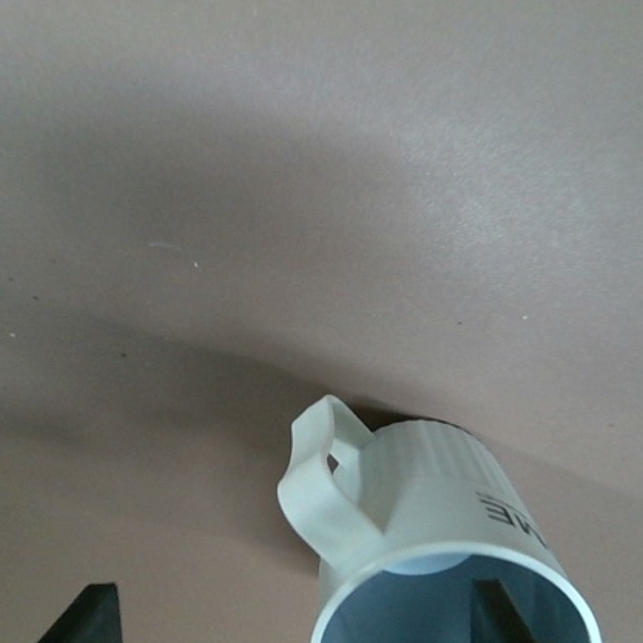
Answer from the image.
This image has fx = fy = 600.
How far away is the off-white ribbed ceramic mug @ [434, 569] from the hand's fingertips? 0.11 m
